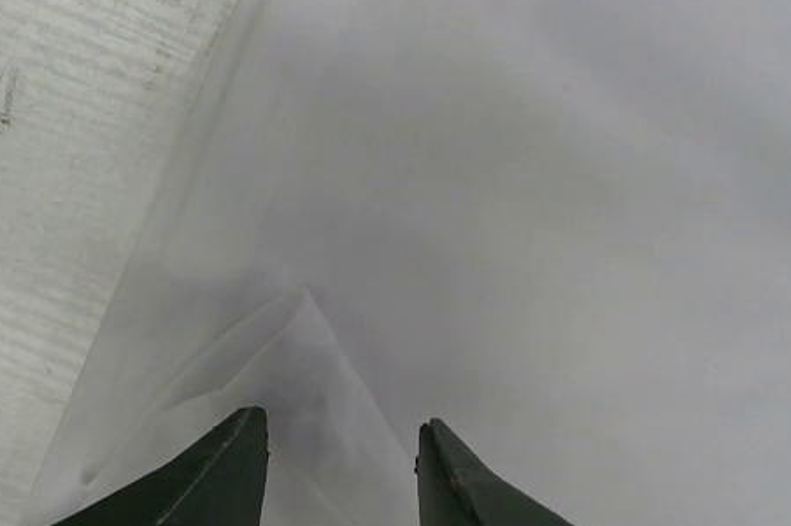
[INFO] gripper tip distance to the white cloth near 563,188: 0.087 m
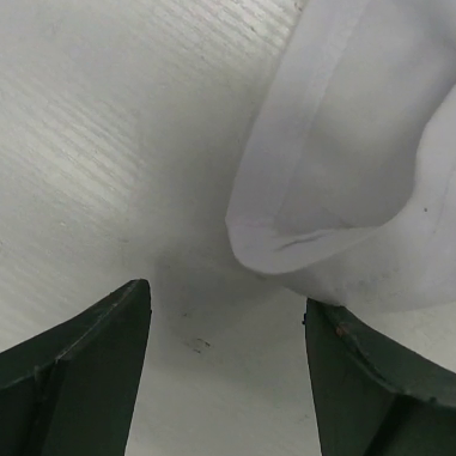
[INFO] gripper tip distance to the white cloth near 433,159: 0.075 m
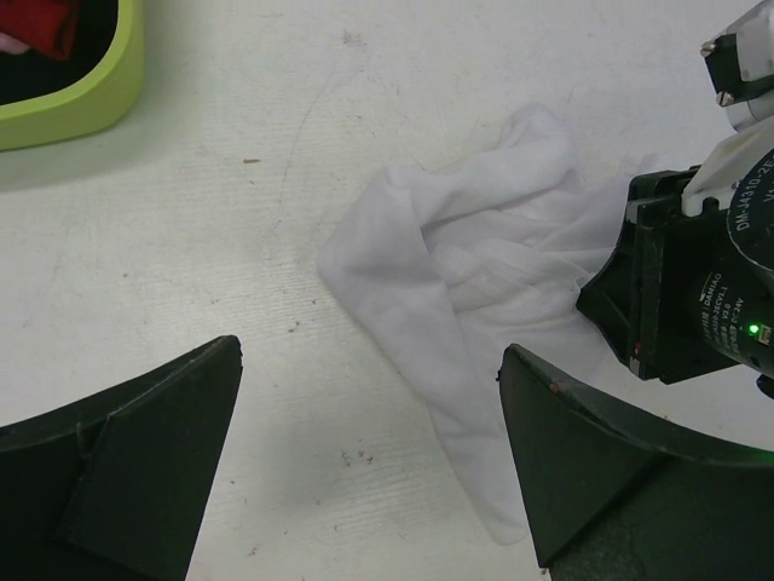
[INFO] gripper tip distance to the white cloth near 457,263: 0.227 m
